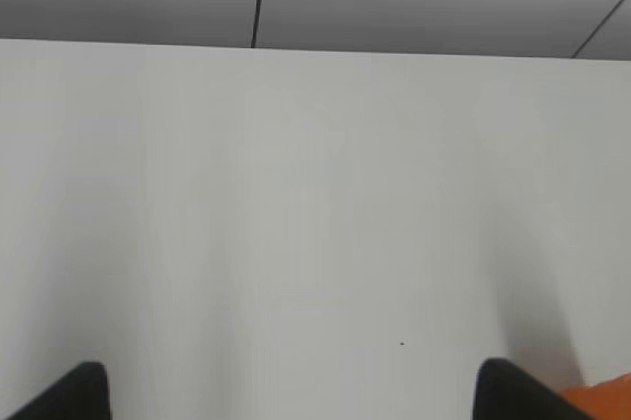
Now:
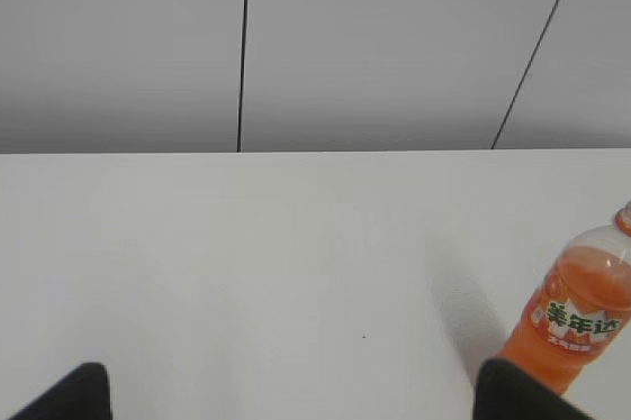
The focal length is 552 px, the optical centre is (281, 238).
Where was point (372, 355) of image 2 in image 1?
[405, 372]
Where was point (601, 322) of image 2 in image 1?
out of view
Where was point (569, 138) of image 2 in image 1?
out of view
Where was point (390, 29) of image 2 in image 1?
out of view
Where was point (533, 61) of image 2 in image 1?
out of view
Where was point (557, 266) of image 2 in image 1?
out of view
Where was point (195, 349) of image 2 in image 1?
[186, 361]
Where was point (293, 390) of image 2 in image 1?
out of view
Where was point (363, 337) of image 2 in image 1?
[395, 346]
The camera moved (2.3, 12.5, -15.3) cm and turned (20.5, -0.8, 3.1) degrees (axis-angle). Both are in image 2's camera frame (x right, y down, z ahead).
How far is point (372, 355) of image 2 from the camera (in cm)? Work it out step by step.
Match in image 1: (405, 372)
Lens distortion: small
With the camera's turn undone = (405, 372) rotated by (-20.5, 0.8, -3.1) degrees = (450, 604)
Shift in y = 604 - 355 = 249 px
Pixels from centre = 604 - 238 = 366 px
Depth = (focal length · move down - pixels from centre · move ahead) / shift = (552 · 12.5 - 366 · (-15.3)) / 249 = (6900 - (-5599.8)) / 249 = 12499.8 / 249 = 50.2 cm
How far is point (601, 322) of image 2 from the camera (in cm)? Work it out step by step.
Match in image 1: out of view, so can't triangulate
Depth by eye ≈ 37.4 cm
